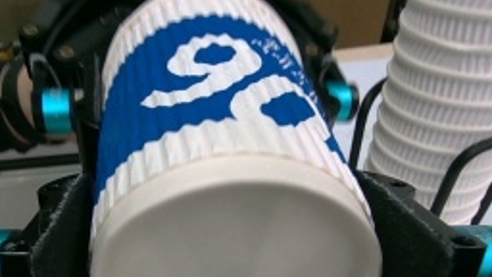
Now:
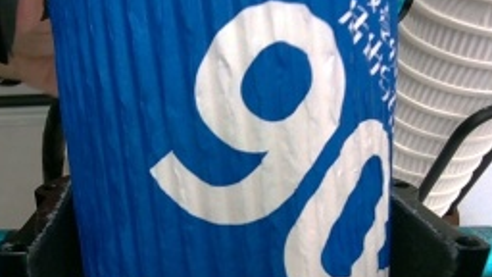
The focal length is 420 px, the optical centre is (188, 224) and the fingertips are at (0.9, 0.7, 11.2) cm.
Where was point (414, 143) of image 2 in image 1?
[415, 178]
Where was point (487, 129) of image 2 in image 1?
[484, 162]
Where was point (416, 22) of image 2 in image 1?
[403, 72]
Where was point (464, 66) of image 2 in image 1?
[450, 107]
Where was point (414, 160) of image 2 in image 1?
[418, 194]
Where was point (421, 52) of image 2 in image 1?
[411, 98]
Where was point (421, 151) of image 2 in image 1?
[423, 185]
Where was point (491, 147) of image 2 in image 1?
out of view
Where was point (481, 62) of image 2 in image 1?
[465, 103]
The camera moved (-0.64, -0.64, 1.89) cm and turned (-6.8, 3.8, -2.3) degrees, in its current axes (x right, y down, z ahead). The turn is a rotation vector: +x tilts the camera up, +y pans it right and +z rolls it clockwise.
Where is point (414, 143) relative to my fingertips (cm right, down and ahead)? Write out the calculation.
Match in image 1: (415, 178)
Lens distortion: small
Corrected for the turn = (415, 178) rotated by (6.8, -3.8, 2.3) degrees = (387, 138)
Parallax in x = 387 − 414 = -27 px
Pixels from centre = 387 − 188 = 199 px
Depth = (focal length × move right − pixels from centre × move ahead) ÷ parallax = (420 × (-0.64) − 199 × 1.89) ÷ (-27) = (-268.8 − 376.11) ÷ (-27) = -644.91 ÷ (-27) = 23.9 cm
Right of the camera ≈ 13.0 cm
Down from the camera ≈ -4.7 cm
Offset = (right, down, depth) − fingertips = (13.0, -4.7, 23.9) − (0.9, 0.7, 11.2) = (12.1, -5.4, 12.7) cm
Would the fingertips close on that exact spot? no
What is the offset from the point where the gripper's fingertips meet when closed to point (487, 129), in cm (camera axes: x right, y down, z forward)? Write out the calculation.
Match in image 1: (484, 162)
Lens distortion: small
Corrected for the turn = (484, 162) rotated by (6.8, -3.8, 2.3) degrees = (453, 125)
Parallax in x = 453 − 487 = -34 px
Pixels from centre = 453 − 188 = 265 px
Depth = (focal length × move right − pixels from centre × move ahead) ÷ parallax = (420 × (-0.64) − 265 × 1.89) ÷ (-34) = (-268.8 − 500.85) ÷ (-34) = -769.65 ÷ (-34) = 22.6 cm
Right of the camera ≈ 16.3 cm
Down from the camera ≈ -5.1 cm
Offset = (right, down, depth) − fingertips = (16.3, -5.1, 22.6) − (0.9, 0.7, 11.2) = (15.4, -5.8, 11.4) cm
Would the fingertips close on that exact spot? no
